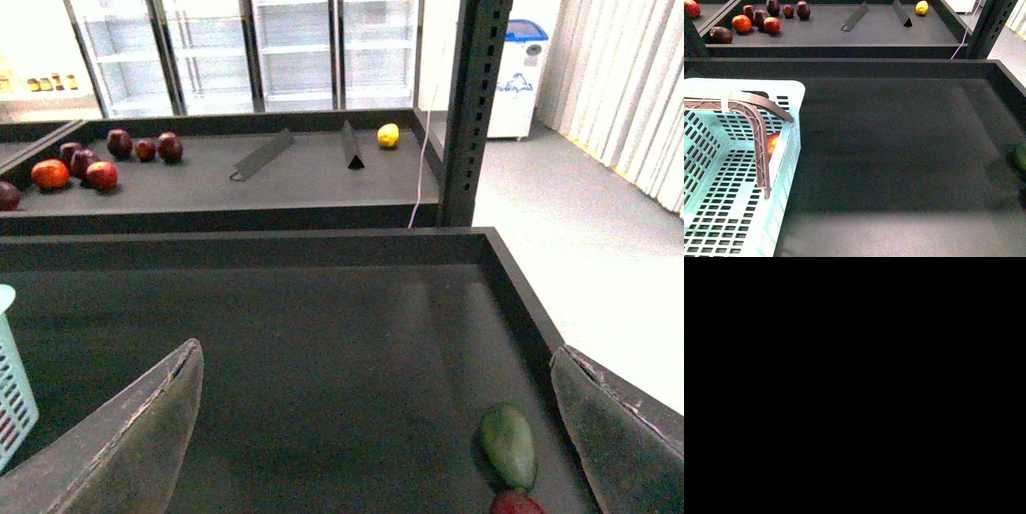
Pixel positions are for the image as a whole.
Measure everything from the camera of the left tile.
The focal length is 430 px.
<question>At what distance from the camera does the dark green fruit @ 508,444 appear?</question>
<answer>0.46m.</answer>
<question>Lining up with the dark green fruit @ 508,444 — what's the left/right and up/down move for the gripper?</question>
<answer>Right by 0.17m and down by 0.33m.</answer>
